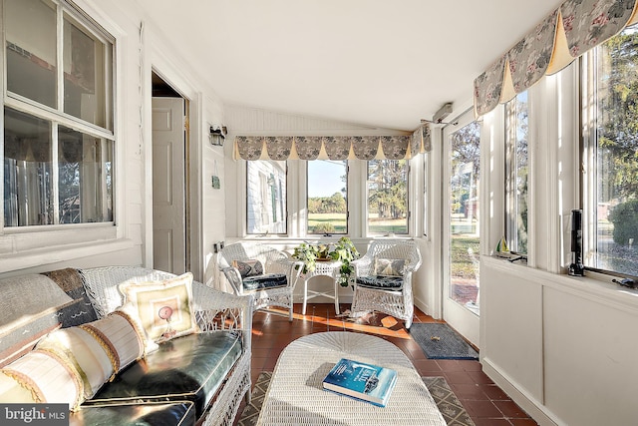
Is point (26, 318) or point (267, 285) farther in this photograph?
point (267, 285)

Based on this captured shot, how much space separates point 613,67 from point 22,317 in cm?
277

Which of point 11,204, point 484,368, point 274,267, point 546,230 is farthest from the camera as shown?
point 274,267

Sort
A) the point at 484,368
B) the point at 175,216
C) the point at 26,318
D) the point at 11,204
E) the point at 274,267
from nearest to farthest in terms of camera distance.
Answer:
the point at 26,318, the point at 11,204, the point at 484,368, the point at 175,216, the point at 274,267

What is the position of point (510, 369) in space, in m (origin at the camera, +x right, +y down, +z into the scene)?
(1.29, 1.06, 2.09)

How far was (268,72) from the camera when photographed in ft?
9.92

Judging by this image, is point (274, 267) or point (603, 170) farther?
point (274, 267)

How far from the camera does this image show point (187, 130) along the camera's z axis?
3311 millimetres

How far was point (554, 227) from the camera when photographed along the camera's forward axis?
69.2 inches

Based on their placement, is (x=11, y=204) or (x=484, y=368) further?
(x=484, y=368)

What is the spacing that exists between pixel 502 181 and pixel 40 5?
3.04m

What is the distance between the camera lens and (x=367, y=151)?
4160 mm

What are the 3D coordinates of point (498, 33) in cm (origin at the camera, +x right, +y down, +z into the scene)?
(111, -110, 190)

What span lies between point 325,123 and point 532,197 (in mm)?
2862

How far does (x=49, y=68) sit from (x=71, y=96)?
0.58 ft

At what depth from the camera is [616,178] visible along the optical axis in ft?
4.93

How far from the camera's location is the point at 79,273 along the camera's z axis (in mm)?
1544

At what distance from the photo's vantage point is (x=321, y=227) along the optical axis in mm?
4398

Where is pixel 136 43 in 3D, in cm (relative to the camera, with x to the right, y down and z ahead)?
(-130, -121, 220)

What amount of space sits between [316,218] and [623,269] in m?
3.28

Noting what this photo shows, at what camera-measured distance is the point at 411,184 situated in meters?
4.29

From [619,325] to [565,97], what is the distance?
1197 millimetres

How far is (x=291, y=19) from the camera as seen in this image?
2.10m
